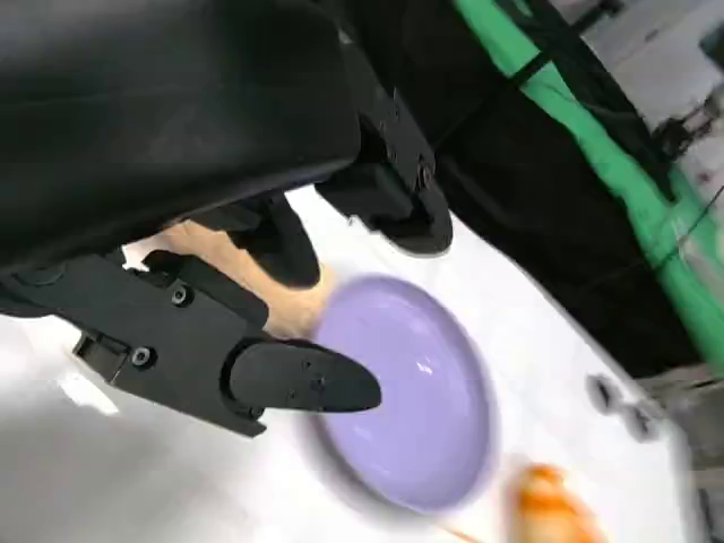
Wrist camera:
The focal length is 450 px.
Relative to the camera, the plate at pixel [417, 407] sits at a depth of 0.381 meters.
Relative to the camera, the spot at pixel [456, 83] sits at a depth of 0.862 meters.
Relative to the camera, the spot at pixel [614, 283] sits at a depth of 0.877 meters.
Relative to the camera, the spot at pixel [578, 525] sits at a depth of 0.375 meters.
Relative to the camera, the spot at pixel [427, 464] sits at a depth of 0.353 meters.
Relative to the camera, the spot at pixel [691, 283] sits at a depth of 0.822 meters.
